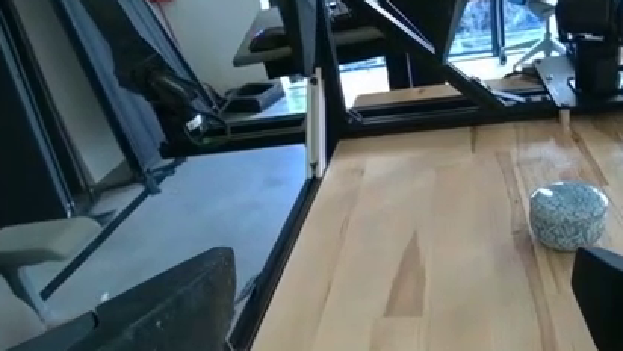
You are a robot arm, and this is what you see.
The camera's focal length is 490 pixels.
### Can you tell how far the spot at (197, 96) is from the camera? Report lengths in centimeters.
79

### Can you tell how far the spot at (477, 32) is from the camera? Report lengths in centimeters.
338

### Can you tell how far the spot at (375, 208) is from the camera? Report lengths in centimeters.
53

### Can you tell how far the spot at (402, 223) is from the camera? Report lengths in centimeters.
49

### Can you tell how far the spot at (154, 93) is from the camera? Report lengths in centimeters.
75

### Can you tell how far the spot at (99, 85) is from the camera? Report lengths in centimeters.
306

